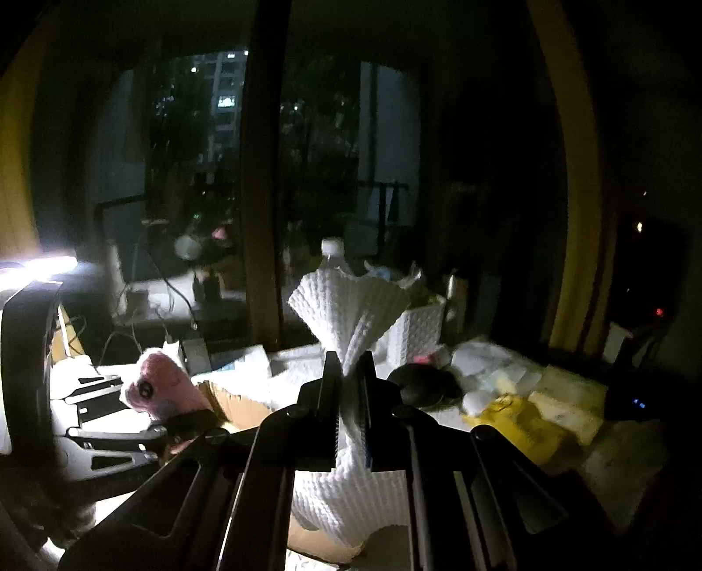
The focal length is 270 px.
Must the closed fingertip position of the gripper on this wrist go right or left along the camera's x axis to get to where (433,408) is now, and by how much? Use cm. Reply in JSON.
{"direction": "right", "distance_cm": 12.5}

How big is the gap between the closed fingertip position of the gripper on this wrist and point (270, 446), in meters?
0.070

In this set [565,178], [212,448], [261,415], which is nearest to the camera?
[212,448]

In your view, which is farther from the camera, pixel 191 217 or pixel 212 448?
pixel 191 217

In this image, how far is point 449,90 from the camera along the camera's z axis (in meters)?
0.545

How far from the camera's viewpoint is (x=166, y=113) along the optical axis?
1.194 feet

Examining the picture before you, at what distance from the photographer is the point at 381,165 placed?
1.748ft

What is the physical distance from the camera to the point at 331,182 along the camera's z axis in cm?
50.6

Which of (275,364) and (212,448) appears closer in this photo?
(212,448)

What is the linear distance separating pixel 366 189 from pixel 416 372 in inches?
14.50

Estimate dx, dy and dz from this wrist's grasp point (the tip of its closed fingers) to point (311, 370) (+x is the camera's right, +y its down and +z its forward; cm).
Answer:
(-6.6, 11.1, 33.0)

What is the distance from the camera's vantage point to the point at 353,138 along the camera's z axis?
495 millimetres

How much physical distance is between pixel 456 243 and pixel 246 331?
0.558m

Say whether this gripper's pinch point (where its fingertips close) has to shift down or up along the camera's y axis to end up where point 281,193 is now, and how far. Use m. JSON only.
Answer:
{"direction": "up", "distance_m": 0.211}

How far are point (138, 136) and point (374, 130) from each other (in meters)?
0.500

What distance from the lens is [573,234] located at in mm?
492

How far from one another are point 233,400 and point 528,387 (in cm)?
40.9

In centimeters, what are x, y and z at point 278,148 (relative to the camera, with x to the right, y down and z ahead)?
(-12.8, -25.4, 44.2)

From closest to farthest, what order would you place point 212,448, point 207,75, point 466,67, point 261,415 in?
point 212,448 < point 261,415 < point 207,75 < point 466,67

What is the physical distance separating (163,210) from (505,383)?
670 mm

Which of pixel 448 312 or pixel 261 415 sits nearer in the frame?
pixel 261 415

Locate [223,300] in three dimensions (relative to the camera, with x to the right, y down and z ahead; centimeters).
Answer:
(-25.8, 2.8, 52.0)

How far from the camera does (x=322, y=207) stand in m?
0.512

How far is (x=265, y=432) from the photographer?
0.068 meters

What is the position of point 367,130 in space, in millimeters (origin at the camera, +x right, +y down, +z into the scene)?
(41, -328, 501)

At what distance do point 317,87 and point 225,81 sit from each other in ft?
0.636

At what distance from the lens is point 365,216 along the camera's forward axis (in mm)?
549
